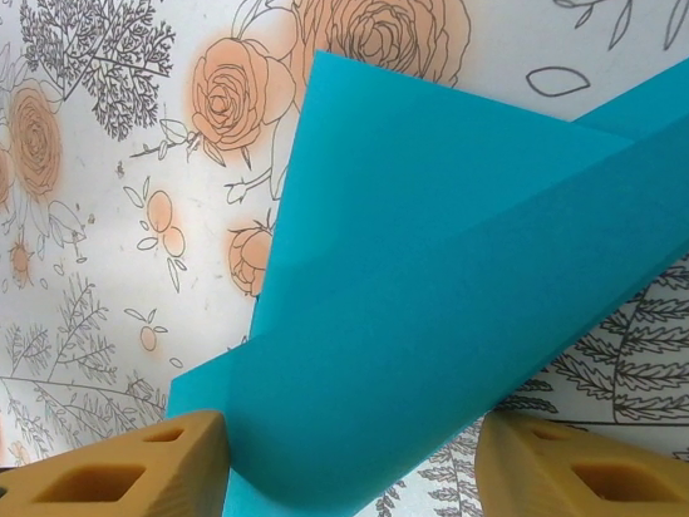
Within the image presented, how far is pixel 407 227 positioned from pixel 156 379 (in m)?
0.108

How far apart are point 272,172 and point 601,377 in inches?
3.07

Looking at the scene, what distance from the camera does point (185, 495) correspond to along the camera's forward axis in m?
0.073

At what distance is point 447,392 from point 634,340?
0.030 meters

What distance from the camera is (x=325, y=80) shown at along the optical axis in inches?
3.80

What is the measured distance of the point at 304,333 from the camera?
8.8 centimetres

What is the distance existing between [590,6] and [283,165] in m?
0.066

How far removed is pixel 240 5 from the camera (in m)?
0.111

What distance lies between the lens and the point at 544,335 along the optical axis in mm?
76

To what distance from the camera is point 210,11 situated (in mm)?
117

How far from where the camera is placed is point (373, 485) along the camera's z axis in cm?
9.2

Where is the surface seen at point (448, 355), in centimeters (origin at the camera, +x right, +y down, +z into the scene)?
(1.7, 1.6, 8.0)

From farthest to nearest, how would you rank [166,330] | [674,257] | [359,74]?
[166,330] > [359,74] > [674,257]

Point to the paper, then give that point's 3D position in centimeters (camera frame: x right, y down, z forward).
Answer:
(454, 305), at (1.8, 0.8, 7.9)

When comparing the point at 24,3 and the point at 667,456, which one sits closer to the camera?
the point at 667,456

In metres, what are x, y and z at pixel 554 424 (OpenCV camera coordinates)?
(0.035, 0.028, 0.083)

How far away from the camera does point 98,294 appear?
17.1 cm

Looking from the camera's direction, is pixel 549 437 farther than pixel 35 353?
No
